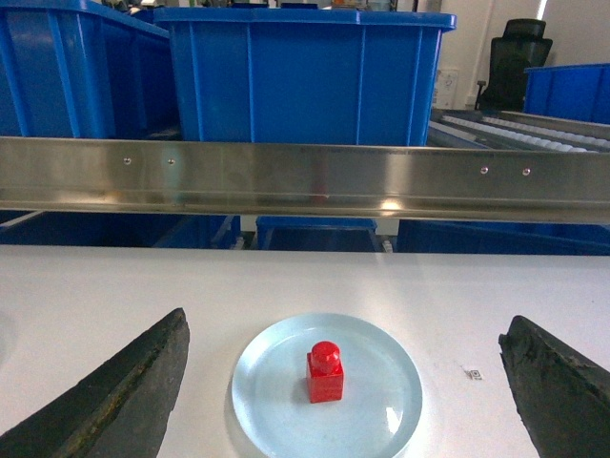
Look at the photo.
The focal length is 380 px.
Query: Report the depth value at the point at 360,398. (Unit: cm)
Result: It's roughly 36.6 centimeters from the lens.
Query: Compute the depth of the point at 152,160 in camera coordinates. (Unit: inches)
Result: It's 19.3 inches away.
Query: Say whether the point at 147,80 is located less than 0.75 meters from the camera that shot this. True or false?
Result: True
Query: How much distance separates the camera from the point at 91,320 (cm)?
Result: About 45.6 centimeters from the camera.
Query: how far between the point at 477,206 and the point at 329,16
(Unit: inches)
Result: Somewhere around 12.3 inches.
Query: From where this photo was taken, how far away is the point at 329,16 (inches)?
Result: 17.1 inches from the camera.
